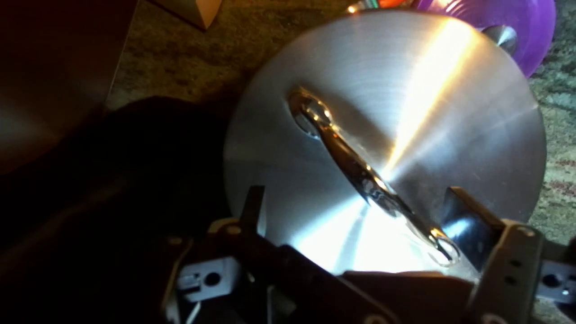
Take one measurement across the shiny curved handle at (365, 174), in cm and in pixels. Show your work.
Physical size ≈ 12.1 cm
Endpoints: (291, 93), (433, 247)
Size in the image = √((433 - 291)² + (247 - 93)²) = 209 px
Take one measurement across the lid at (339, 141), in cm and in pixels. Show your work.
Physical size ≈ 17.8 cm
Endpoints: (225, 144), (544, 137)
Size in the image = √((544 - 225)² + (144 - 137)²) = 319 px
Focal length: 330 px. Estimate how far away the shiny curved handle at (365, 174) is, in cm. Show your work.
Distance from the camera = focal length · physical size / size in the image = 330 · 12.1 / 209 = 19.1 cm
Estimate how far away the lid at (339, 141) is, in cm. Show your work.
Distance from the camera = focal length · physical size / size in the image = 330 · 17.8 / 319 = 18.4 cm
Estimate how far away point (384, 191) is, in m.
0.166
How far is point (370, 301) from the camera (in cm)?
7.4
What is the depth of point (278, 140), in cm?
18.9
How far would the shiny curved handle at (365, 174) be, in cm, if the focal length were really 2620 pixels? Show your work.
Distance from the camera = focal length · physical size / size in the image = 2620 · 12.1 / 209 = 151.7 cm
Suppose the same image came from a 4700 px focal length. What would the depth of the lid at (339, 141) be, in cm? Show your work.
Distance from the camera = focal length · physical size / size in the image = 4700 · 17.8 / 319 = 262.3 cm
